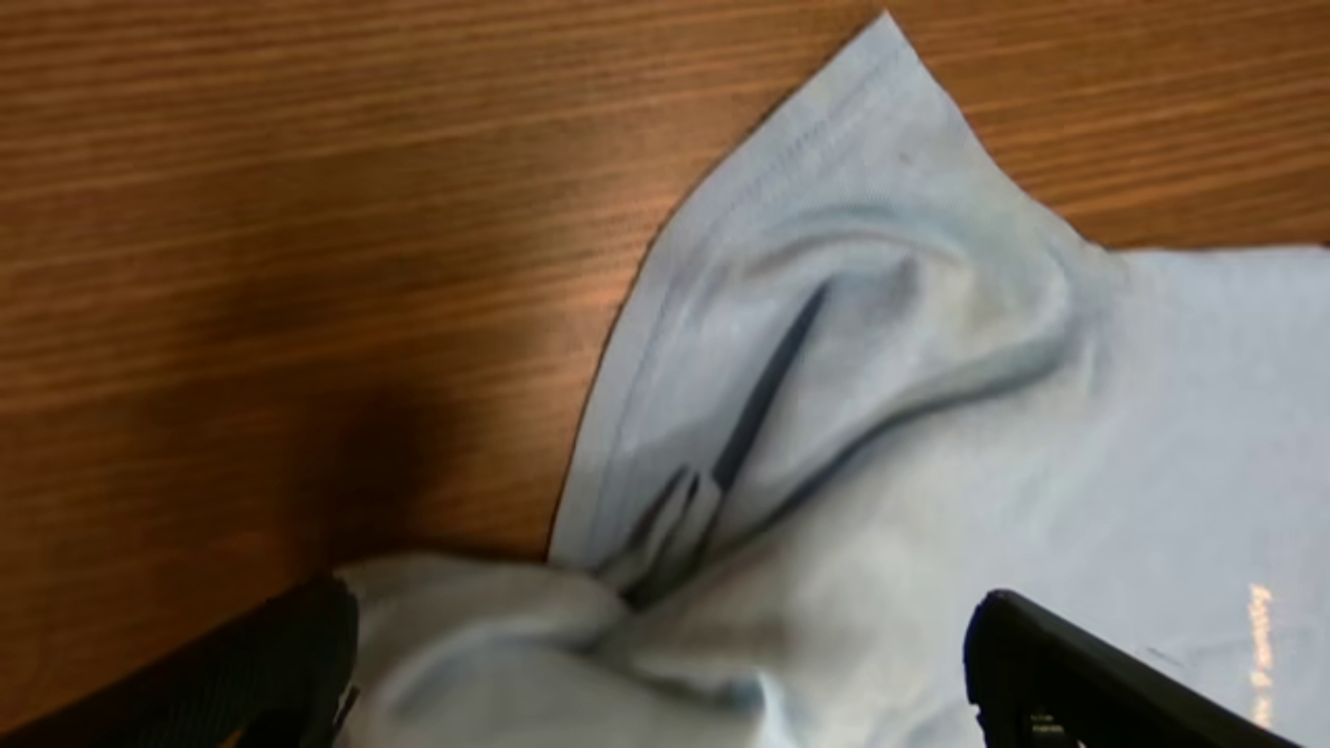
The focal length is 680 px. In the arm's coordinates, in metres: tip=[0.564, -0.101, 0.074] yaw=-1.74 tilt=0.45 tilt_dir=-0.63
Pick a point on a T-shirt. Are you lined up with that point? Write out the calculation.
T-shirt: at (936, 406)
Where the gripper would land: (602, 497)
Error right in the picture ≈ 0.090 m
Error up in the picture ≈ 0.021 m
Picture right, in the arm's axes = (cos(yaw), sin(yaw)) = (cos(-1.74), sin(-1.74)) = (-0.168, -0.986)
Picture up, in the arm's axes = (-sin(yaw), cos(yaw)) = (0.986, -0.168)
Move = error right × picture right + error up × picture up = 0.090 × (-0.168, -0.986) + 0.021 × (0.986, -0.168) = (0.006, -0.092) m
New position = tip + move = (0.564, -0.101) + (0.006, -0.092) = (0.570, -0.193) m
Length of the move = √(0.006² + (-0.092)²) = 0.092 m
Lined up (within 0.02 m)? 0.092 ≥ 0.02, so no
